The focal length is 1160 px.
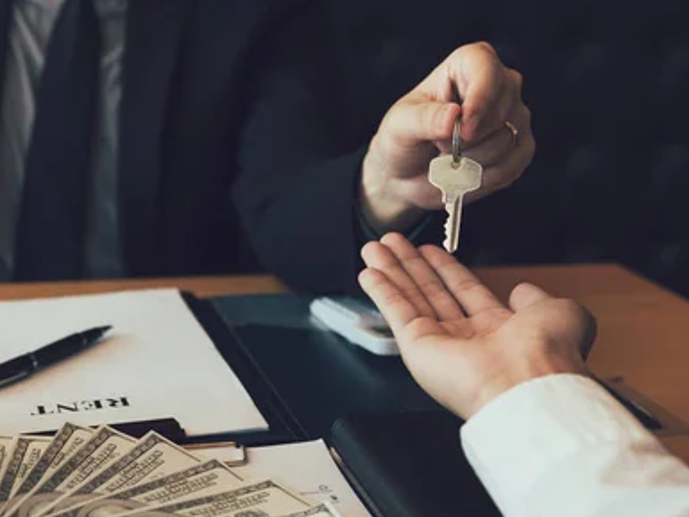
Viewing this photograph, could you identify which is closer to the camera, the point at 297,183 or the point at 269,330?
the point at 269,330

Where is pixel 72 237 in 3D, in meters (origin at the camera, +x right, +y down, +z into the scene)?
(-0.31, -0.02, 1.30)

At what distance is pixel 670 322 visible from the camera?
1.13 meters

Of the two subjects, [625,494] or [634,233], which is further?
[634,233]

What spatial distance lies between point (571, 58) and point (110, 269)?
2.94 ft

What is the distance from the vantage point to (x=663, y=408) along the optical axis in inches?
35.7

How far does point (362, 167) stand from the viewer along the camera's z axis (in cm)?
106

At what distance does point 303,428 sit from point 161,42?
0.66 metres

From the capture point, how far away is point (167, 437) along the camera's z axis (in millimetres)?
753

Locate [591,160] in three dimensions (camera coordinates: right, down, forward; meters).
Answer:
(0.41, -0.16, 1.93)

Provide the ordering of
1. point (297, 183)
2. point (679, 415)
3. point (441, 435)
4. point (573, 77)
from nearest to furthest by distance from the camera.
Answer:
point (441, 435), point (679, 415), point (297, 183), point (573, 77)

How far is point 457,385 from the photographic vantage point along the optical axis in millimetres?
686

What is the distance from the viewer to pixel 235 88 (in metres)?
1.36

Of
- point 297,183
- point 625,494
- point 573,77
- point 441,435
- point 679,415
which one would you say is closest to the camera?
point 625,494

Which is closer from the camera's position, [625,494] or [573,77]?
[625,494]

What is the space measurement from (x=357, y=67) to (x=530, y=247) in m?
0.43

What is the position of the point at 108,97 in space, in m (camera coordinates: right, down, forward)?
(-0.28, -0.19, 1.34)

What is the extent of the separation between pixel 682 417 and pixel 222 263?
0.72 metres

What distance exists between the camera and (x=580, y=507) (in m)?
0.58

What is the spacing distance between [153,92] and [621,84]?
904 millimetres

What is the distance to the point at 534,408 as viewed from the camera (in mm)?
623

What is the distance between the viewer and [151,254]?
137 centimetres

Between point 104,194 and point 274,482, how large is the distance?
0.73m
